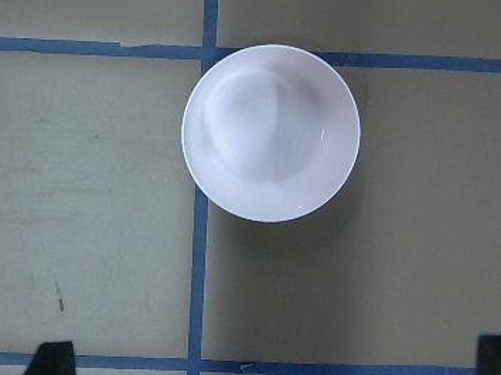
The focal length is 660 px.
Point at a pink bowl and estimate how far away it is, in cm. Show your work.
Pixel: (271, 132)
Edges: (181, 133), (361, 133)
Span in pixels = 361 - 181 = 180 px
True span ≈ 12.0 cm
Depth = focal length * true span / span in pixels = 660 * 12.0 / 180 = 44.0 cm
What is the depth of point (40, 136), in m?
0.481
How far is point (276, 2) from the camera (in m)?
0.471
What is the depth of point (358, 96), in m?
0.480
